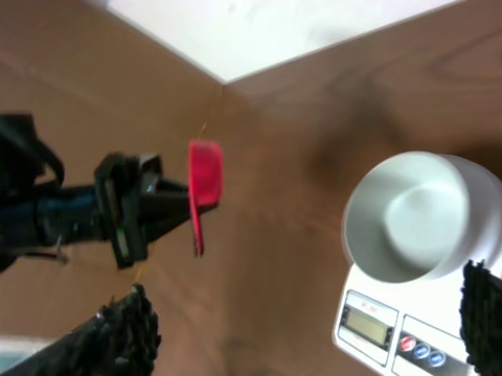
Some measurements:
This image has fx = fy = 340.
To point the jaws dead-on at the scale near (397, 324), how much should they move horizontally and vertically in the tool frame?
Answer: Aligning the claw with the scale near (397, 324) in the gripper's own frame takes 96 millimetres to the right and 183 millimetres down.
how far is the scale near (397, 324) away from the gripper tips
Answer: Right now, the scale near (397, 324) is 267 millimetres from the gripper tips.
